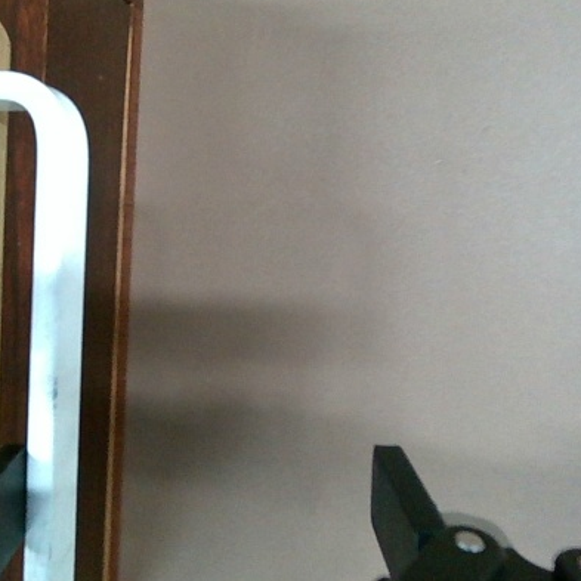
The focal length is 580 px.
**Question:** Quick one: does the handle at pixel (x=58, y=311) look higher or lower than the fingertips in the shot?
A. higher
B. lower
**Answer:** A. higher

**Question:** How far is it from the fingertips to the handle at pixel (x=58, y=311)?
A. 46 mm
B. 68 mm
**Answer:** B. 68 mm

